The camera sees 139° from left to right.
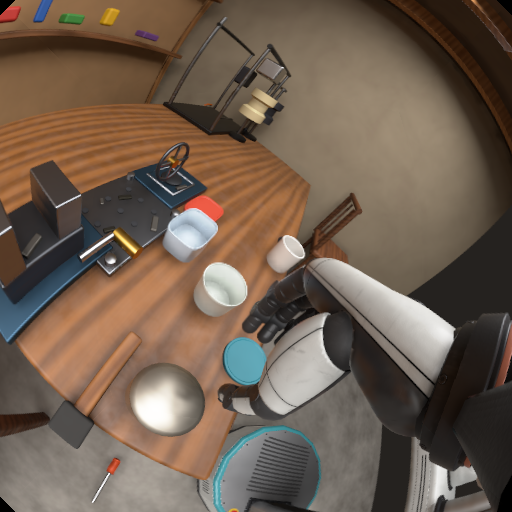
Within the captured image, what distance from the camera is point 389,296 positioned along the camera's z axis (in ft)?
0.275

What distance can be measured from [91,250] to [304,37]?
2062 millimetres

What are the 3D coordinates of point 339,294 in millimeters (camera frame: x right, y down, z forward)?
(45, 21, 108)

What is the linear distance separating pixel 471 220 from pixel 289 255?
2.239 m

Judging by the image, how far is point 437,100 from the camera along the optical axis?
0.950 meters

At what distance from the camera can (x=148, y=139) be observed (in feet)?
2.233

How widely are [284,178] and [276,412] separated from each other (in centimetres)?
137.8

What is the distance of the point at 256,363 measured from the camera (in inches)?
15.88

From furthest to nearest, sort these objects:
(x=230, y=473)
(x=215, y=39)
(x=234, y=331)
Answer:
1. (x=215, y=39)
2. (x=230, y=473)
3. (x=234, y=331)

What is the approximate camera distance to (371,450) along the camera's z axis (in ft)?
3.860

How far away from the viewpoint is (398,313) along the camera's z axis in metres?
0.072

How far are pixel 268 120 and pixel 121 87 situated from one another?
1339 mm

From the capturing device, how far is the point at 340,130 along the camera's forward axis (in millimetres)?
1433

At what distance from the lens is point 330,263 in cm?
14.2

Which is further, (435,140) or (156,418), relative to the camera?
(435,140)

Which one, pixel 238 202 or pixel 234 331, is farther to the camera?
pixel 238 202

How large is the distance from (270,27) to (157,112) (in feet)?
4.424

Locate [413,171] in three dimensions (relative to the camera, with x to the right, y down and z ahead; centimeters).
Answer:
(136.8, -73.4, 138.0)

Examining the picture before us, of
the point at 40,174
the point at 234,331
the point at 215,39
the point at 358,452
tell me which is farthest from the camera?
the point at 215,39

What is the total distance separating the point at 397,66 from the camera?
93.7cm

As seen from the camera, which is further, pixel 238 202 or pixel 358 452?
pixel 358 452

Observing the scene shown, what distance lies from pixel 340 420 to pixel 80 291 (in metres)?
1.912

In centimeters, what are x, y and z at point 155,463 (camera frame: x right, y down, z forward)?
(-45.9, 94.8, 55.1)
